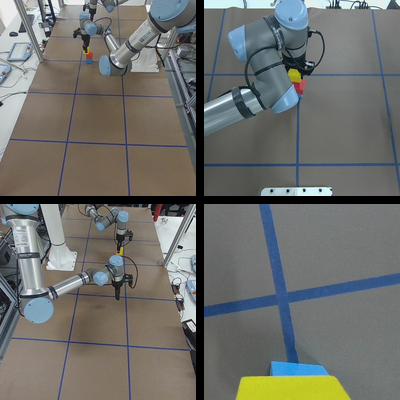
What's the distance from my viewpoint to the blue block at <297, 369> in cm? 27.7 cm.
What is the depth value of point <319, 355> in cm? 29.6 cm.
I'd like the distance from the camera to point <308, 327>. Use cm. 29.3 cm.
depth of point <225, 372>
Use cm. 28.7 cm.
Tell me the distance from the viewpoint to point <254, 398>. Use cm. 13.6 cm.
Checking: how far is point <368, 320> from my camera right now in cm? 30.0 cm.
What's the 3D distance point <368, 320> to the blue block at <297, 369> in cm? 8.1 cm.
Tell me the distance from the viewpoint to point <240, 311>. Use cm. 28.5 cm.
